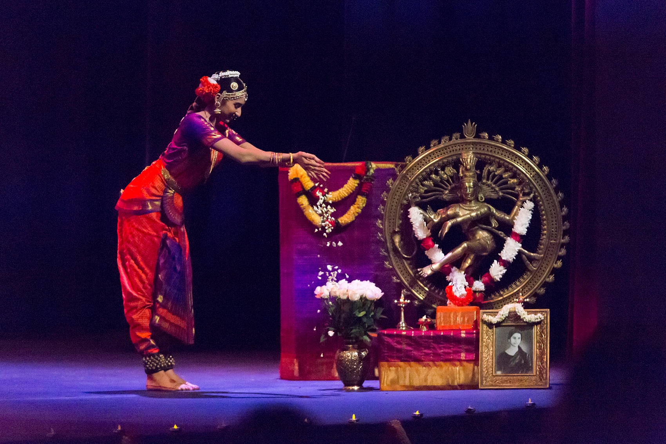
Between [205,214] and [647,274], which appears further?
[205,214]

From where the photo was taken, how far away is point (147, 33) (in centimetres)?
1506

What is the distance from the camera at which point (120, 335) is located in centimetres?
1583

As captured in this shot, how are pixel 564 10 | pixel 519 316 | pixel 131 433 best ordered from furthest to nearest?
pixel 564 10 > pixel 519 316 > pixel 131 433

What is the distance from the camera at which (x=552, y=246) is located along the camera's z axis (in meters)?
11.7

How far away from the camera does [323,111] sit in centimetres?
1442

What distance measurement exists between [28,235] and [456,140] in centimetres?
544

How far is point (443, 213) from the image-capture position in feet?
38.2

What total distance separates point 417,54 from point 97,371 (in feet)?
11.2

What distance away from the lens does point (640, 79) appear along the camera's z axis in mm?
11523

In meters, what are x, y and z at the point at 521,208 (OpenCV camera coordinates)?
(1.20, -0.08, 11.79)

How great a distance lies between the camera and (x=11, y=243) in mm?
15858

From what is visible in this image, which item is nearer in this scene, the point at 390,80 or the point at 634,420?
the point at 634,420

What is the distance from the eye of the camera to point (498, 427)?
8299 millimetres

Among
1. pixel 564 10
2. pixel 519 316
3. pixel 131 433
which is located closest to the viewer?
pixel 131 433

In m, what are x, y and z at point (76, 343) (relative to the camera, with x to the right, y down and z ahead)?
(-2.07, 0.98, 15.00)

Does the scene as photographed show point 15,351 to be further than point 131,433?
Yes

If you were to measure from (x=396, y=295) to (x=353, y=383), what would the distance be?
99 centimetres

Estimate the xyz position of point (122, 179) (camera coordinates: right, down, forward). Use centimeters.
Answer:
(-179, -36, 1571)

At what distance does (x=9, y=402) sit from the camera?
9.82 meters

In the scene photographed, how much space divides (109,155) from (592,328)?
5.18 metres

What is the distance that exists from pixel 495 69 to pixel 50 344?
4.27 meters

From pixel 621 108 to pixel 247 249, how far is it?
459cm
